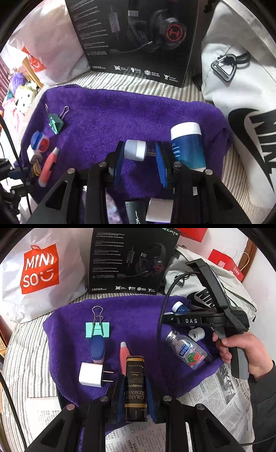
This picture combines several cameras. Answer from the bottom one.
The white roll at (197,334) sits 220 millimetres from the camera.
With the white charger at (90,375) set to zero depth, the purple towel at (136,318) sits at 118 millimetres.
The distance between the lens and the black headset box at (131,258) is 220 millimetres.
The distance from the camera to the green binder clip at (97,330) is 179 millimetres.
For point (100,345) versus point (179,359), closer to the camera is point (100,345).
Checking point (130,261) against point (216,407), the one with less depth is point (216,407).
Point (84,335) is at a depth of 179 millimetres.
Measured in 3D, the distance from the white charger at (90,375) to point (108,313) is 139 millimetres.
